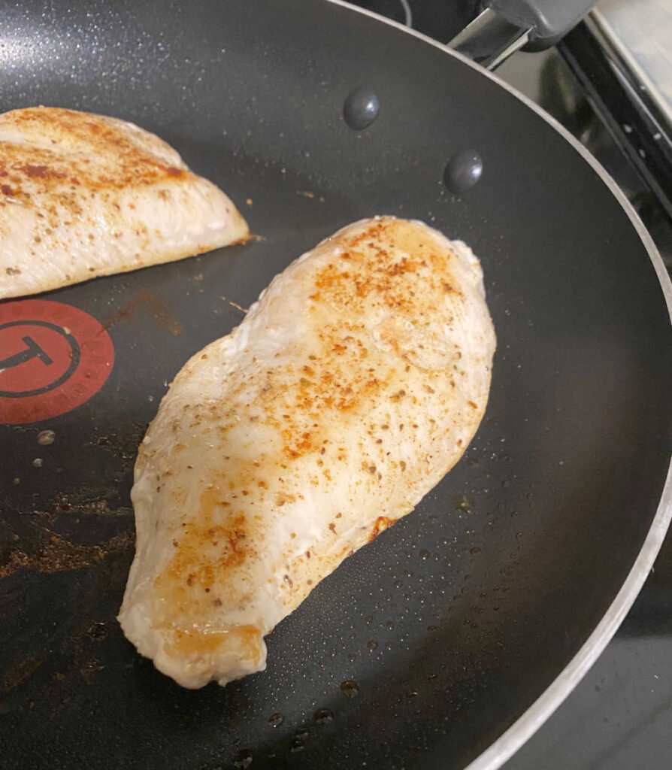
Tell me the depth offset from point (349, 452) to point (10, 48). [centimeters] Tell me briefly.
Close to 10.9 cm.
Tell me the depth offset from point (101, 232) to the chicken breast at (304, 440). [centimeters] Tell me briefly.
Close to -5.7 cm.
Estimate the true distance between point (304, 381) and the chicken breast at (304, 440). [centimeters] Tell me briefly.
Roughly 2.1 cm in a straight line.
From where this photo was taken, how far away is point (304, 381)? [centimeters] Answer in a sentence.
It's 34.3 cm away.
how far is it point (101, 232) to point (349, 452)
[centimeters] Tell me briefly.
12.4 cm or so.
